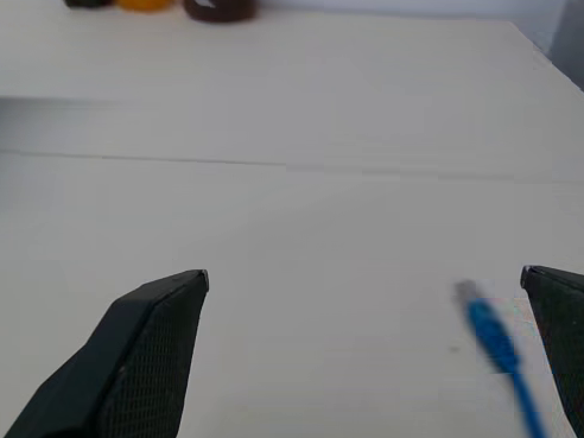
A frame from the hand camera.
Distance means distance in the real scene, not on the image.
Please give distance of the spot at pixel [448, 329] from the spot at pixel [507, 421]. 4.8 cm
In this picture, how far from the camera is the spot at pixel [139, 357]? 6.7 cm
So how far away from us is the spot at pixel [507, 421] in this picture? 16.4 cm
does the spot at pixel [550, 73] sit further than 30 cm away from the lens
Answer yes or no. yes
